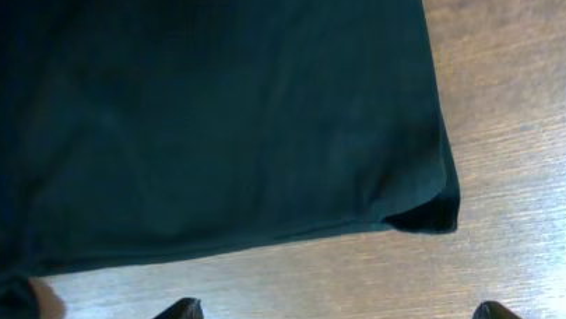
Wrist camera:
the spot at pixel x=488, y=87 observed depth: 9.5 inches.
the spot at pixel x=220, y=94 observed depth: 11.6 inches.
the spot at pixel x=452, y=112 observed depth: 9.8 inches.
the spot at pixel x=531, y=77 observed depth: 9.1 inches.
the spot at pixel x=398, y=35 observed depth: 9.8 inches.
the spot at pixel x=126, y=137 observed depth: 12.7 inches.
